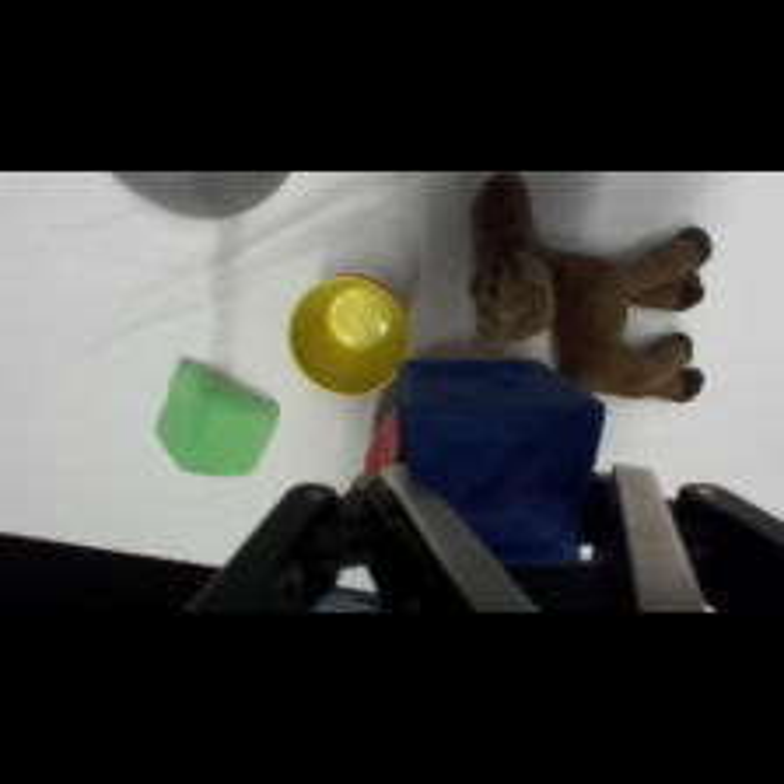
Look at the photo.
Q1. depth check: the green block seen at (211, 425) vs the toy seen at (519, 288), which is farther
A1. green block

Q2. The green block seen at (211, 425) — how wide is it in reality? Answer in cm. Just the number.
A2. 9.1

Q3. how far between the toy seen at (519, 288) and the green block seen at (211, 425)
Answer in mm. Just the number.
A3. 267

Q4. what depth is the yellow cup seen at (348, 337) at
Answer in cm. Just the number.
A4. 35.8

